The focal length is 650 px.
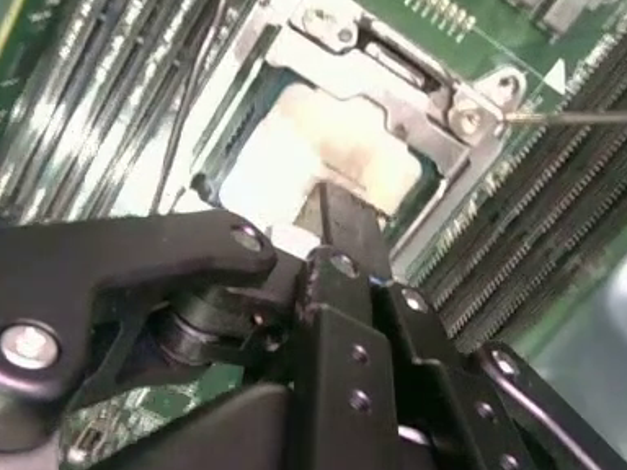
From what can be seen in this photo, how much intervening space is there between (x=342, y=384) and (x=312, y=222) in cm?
7.5

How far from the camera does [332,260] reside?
0.127 m

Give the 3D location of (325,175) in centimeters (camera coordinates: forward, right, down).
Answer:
(17.4, 0.3, -1.6)

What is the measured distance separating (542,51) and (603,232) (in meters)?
0.057

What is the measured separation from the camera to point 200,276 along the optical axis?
0.100 metres

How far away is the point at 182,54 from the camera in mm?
166

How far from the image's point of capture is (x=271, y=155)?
172mm

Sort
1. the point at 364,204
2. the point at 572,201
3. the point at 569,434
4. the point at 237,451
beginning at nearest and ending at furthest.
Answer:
1. the point at 237,451
2. the point at 569,434
3. the point at 364,204
4. the point at 572,201

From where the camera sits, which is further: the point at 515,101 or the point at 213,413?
the point at 515,101

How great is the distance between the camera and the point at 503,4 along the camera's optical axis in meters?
0.166

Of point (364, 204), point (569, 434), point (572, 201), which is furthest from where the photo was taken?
point (572, 201)

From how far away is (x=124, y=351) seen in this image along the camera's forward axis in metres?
0.098

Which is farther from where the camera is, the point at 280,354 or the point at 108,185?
the point at 108,185

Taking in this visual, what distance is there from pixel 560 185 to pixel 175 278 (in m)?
0.129

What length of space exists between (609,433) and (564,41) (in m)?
0.103

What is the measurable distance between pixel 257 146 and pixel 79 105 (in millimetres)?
48

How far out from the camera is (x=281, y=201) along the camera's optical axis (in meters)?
0.177

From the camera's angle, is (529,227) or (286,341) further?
(529,227)

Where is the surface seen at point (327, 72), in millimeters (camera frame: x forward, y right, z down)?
(164, 3, -41)

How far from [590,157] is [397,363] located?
10.5cm

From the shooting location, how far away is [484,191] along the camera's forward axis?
18.5 cm

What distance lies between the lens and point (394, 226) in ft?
0.601

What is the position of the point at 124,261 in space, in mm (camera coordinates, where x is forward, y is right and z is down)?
(90, -26, 4)
